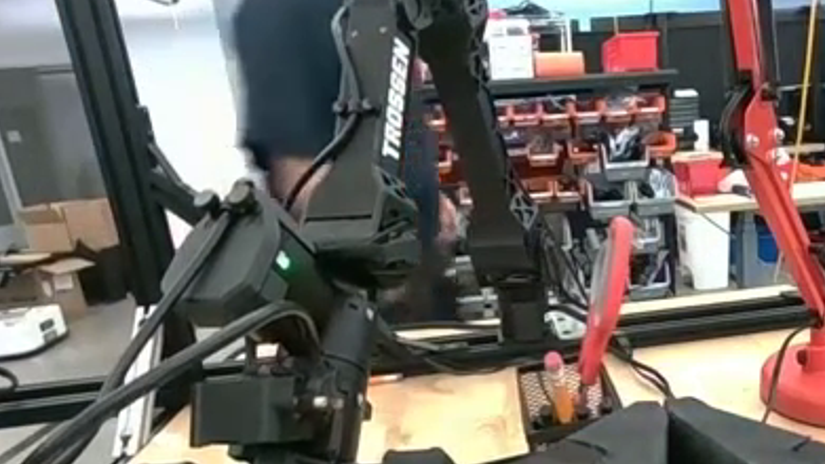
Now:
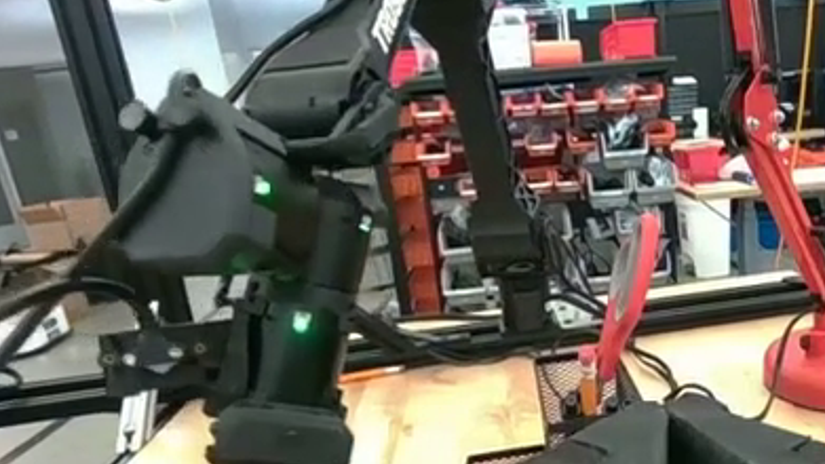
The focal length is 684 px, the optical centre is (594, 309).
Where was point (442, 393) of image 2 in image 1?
[439, 402]
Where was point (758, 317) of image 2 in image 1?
[755, 331]
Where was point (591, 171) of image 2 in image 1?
[592, 182]
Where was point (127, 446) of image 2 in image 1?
[123, 450]
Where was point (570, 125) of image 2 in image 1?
[571, 136]
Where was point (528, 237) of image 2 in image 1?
[523, 249]
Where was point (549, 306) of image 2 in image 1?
[548, 317]
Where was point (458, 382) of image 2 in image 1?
[456, 392]
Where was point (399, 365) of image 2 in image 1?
[397, 374]
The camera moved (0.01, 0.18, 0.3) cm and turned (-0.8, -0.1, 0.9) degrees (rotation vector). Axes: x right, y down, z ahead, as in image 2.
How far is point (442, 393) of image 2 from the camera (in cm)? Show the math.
Match in image 1: (439, 402)
Lens distortion: small
Without the rotation = (439, 402) rotated by (0.8, 0.1, -0.9) degrees = (442, 395)
Shift in y = 395 − 393 = 2 px, too small to triangulate
Depth by eye ≈ 64.6 cm
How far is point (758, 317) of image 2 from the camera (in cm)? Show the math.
Match in image 1: (755, 331)
Lens distortion: small
Without the rotation = (755, 331) rotated by (0.8, 0.1, -0.9) degrees = (756, 319)
Shift in x = 756 − 758 = -2 px, too small to triangulate
Depth by eye ≈ 76.1 cm
